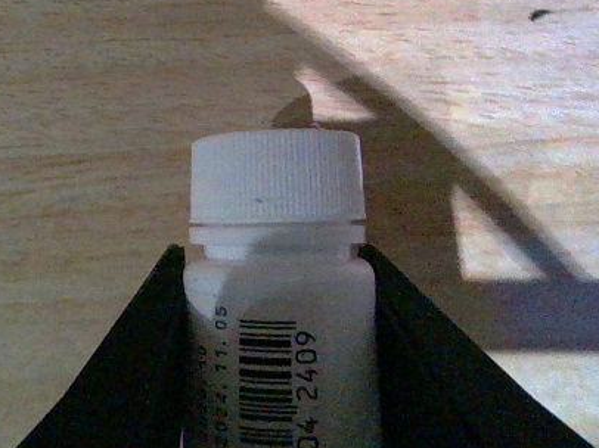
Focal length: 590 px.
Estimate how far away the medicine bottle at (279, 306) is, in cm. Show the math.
True size ~ 2.6 cm
Edges: (189, 307), (374, 306)
Size in pixels = sqrt((374 - 189)**2 + (307 - 306)**2) = 185 px
Distance = focal length * true size / size in pixels = 590 * 2.6 / 185 = 8.3 cm
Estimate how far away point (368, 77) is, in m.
0.114
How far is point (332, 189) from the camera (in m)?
0.085
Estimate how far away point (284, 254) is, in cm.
8.2
